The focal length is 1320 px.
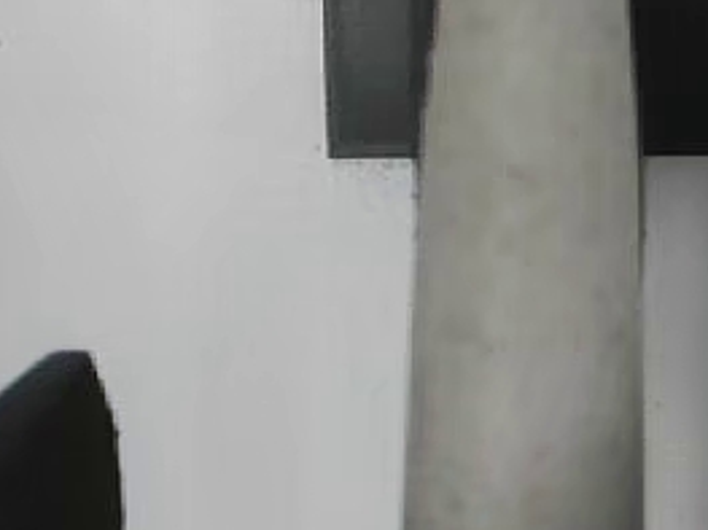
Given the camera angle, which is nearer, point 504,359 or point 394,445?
point 504,359

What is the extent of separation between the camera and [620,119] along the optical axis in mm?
99

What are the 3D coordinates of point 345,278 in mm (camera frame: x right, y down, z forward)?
(-1, 3, 256)

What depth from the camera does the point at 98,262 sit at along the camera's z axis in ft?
0.860

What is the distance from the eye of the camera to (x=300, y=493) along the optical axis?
268 mm

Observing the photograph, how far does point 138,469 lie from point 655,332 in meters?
0.105

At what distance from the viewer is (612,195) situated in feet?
0.318

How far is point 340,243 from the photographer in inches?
10.03

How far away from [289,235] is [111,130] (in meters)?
0.039

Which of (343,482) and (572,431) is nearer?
(572,431)

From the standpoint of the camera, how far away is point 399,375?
10.21 inches

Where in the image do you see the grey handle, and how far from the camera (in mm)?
(520,388), 94 mm

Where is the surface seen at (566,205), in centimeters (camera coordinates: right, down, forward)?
(1.5, -0.4, 9.5)

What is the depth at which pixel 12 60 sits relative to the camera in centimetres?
25.5

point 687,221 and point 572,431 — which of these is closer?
point 572,431

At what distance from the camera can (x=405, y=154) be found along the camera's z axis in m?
0.246

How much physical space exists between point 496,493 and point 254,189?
16.7cm
